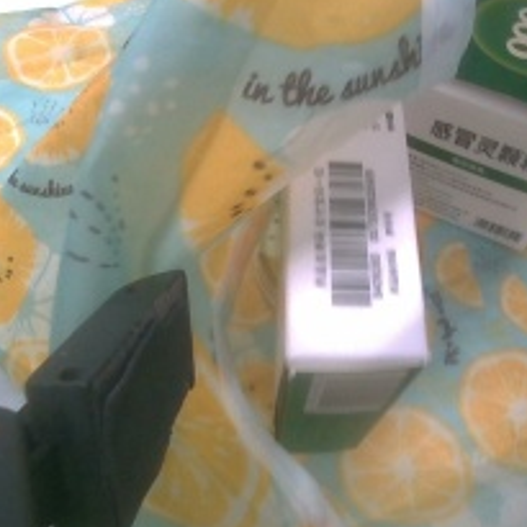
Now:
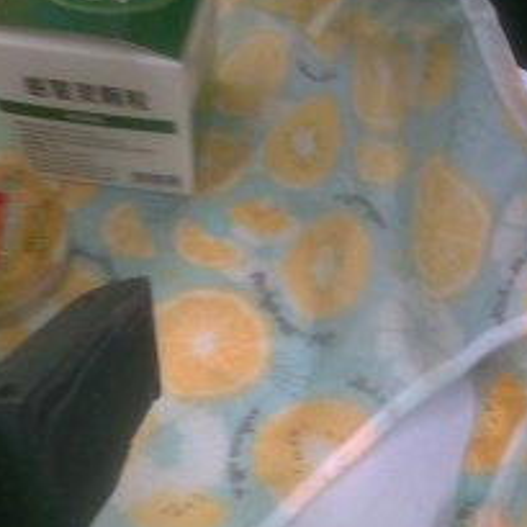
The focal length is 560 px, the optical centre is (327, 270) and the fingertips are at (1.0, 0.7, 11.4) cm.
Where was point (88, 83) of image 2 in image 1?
[495, 140]
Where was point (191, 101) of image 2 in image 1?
out of view
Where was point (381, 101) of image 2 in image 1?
out of view
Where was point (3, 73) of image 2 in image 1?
[421, 113]
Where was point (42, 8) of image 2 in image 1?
[478, 61]
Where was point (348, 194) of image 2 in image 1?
out of view
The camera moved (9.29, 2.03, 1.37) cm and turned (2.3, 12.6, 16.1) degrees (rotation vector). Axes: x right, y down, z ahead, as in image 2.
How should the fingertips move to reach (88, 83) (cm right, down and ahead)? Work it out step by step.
In image 1: (495, 140)
Lens distortion: small
Corrected for the turn = (495, 140) rotated by (-2.3, -12.6, -16.1) degrees = (331, 144)
Parallax in x = 331 - 88 = 243 px
Pixels from centre = 331 - 327 = 4 px
Depth = (focal length × move right - pixels from centre × move ahead) / parallax = (560 × 9.29 - 4 × 1.37) / 243 = (5202.4 - 5.48) / 243 = 5196.92 / 243 = 21.4 cm
Right of the camera = (x - centre x) × depth / focal length = (88 - 327) × 21.4 / 560 = -9.1 cm
Down from the camera = (y - centre y) × depth / focal length = (83 - 270) × 21.4 / 560 = -7.1 cm
From the fingertips = (right, down, depth) - fingertips = (-9.1, -7.1, 21.4) - (1.0, 0.7, 11.4) = (-10.1, -7.8, 10.0) cm
Between the fingers? no
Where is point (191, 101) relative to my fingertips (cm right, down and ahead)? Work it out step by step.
In image 1: out of view, so can't triangulate
Estimated depth ≈ 23.0 cm
Right of the camera = (x - centre x) × depth / focal length = (191 - 327) × 23.0 / 560 = -5.6 cm
Down from the camera = (y - centre y) × depth / focal length = (101 - 270) × 23.0 / 560 = -6.9 cm
From the fingertips = (right, down, depth) - fingertips = (-5.6, -6.9, 23.0) - (1.0, 0.7, 11.4) = (-6.6, -7.6, 11.6) cm
Between the fingers? no
